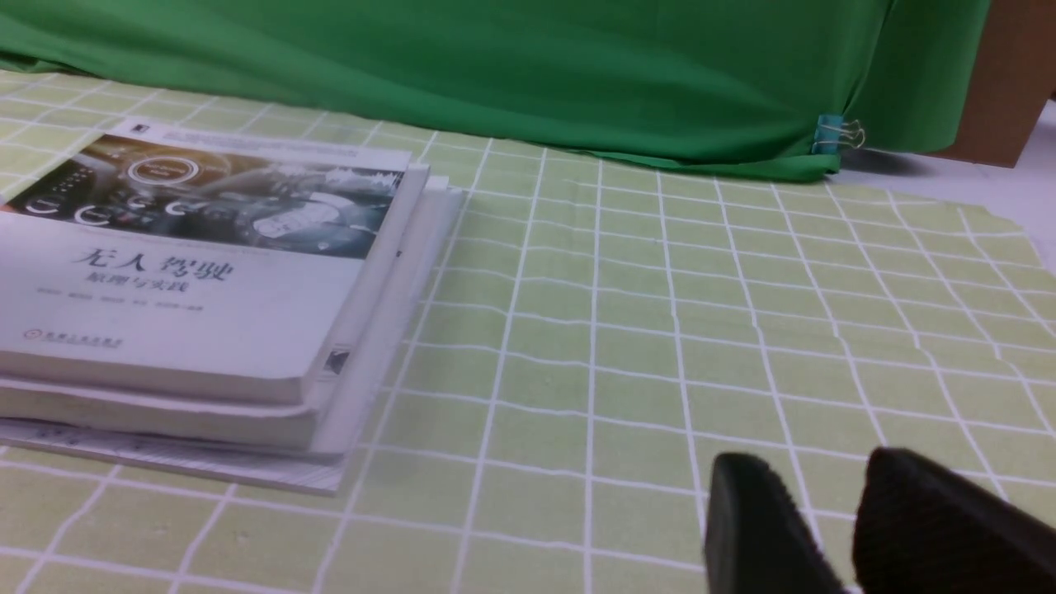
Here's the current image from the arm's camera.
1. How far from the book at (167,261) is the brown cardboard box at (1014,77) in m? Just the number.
0.662
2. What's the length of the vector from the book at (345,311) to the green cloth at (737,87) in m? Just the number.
0.387
